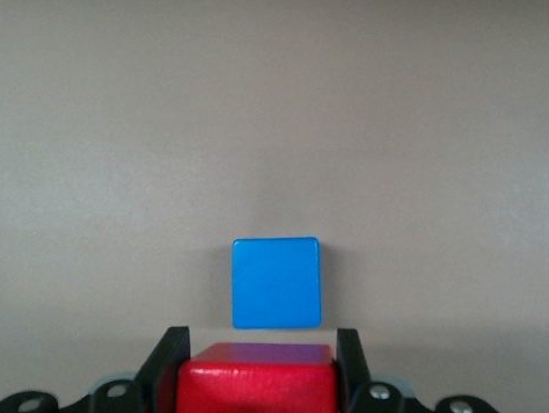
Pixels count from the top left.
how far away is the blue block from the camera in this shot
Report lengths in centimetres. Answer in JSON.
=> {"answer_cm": 24.9}
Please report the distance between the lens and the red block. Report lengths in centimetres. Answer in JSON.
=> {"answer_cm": 13.9}
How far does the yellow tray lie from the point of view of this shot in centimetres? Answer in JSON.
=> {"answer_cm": null}
